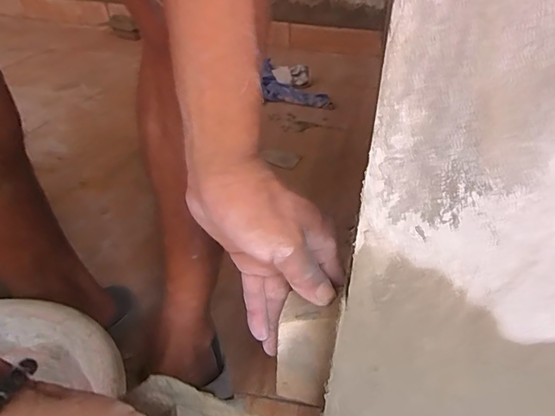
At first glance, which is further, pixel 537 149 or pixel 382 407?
pixel 382 407

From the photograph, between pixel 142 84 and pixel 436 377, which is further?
pixel 142 84

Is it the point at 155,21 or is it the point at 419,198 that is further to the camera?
the point at 155,21

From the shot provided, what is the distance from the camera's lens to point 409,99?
0.165 meters

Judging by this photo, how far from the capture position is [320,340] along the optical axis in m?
0.282

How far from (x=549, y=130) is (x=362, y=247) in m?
0.093

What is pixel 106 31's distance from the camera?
1789mm

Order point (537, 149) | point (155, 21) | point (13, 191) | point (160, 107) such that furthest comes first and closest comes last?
point (13, 191)
point (160, 107)
point (155, 21)
point (537, 149)

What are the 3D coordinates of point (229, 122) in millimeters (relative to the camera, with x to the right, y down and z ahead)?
(-27, -49, 253)

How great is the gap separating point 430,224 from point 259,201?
0.332 ft

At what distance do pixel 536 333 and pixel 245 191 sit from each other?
0.174m

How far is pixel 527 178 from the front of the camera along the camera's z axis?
169 mm

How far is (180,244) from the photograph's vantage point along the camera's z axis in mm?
408

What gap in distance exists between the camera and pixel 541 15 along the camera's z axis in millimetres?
139

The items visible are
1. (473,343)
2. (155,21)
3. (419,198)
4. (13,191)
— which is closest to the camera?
(419,198)

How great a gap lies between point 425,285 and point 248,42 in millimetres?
165

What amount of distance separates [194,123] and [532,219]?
0.187 meters

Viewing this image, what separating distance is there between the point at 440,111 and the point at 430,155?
0.019 m

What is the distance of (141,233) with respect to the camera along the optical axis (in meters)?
0.779

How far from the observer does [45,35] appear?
165.5cm

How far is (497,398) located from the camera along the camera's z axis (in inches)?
9.38

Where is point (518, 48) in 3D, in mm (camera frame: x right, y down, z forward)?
(85, -56, 146)

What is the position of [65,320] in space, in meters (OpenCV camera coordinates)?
(-0.177, 0.095, 0.378)
